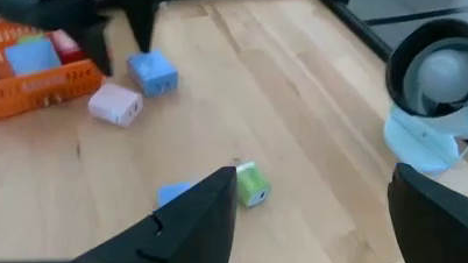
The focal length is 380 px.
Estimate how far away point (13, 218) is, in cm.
34.0
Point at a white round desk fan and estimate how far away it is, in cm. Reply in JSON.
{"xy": [447, 86], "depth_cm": 40.0}
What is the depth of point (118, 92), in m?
0.436
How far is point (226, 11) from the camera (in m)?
0.662
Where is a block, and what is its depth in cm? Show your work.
Position in the image: (115, 102)
Edge pixels: (109, 122), (121, 88)
Size in pixels = sqrt((121 - 109)**2 + (122 - 88)**2) = 36 px
True size ~ 4.2 cm
Depth = focal length * true size / size in pixels = 380 * 4.2 / 36 = 44.3 cm
